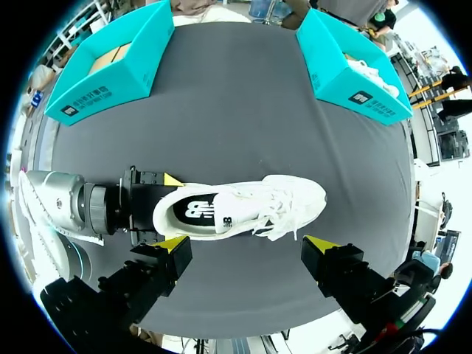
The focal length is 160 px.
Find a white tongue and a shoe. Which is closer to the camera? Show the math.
White tongue: at (233, 209), depth: about 19.5 cm
Shoe: at (273, 206), depth: about 21.6 cm
Compare the depths: 19.5 < 21.6
Answer: white tongue
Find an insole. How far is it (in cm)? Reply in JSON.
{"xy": [194, 210], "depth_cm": 23.9}
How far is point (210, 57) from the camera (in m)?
0.286
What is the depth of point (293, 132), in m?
0.310
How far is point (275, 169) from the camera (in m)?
0.301
